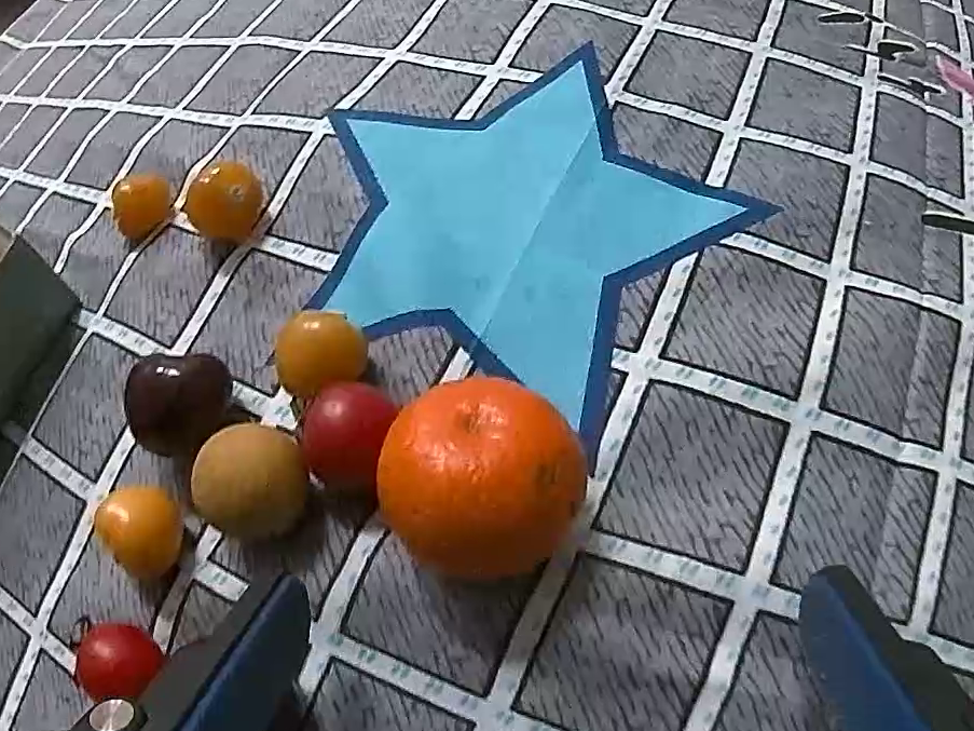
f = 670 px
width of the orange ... 38 mm
